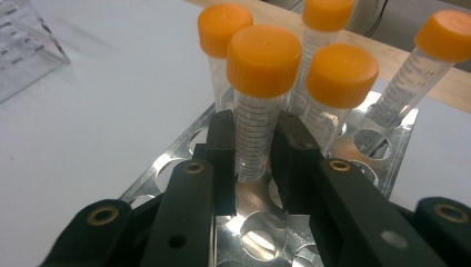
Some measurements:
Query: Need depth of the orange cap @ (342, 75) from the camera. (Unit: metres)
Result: Maybe 0.074 m.
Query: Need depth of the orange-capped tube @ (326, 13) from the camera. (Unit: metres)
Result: Maybe 0.102 m.
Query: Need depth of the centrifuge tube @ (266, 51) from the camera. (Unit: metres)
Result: Maybe 0.057 m.
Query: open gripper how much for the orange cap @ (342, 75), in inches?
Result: About 0.8 in across.
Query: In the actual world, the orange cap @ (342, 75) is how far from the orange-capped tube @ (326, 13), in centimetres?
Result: Roughly 4.4 cm.
